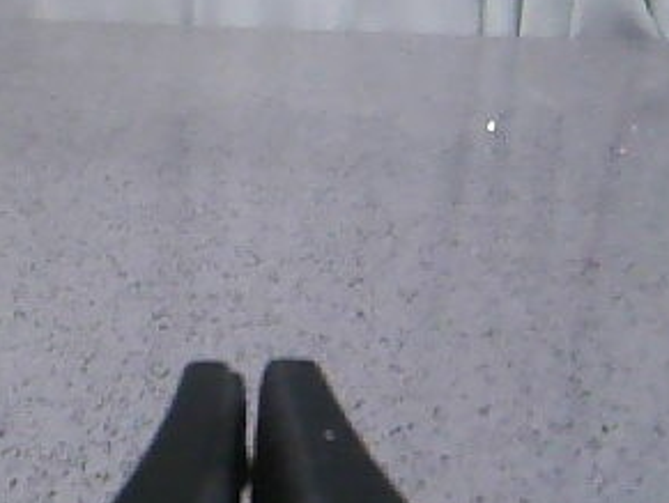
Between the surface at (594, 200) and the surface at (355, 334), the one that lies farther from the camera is the surface at (594, 200).
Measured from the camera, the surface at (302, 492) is 8.9 centimeters away.
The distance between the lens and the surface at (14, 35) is 72.8 centimeters.
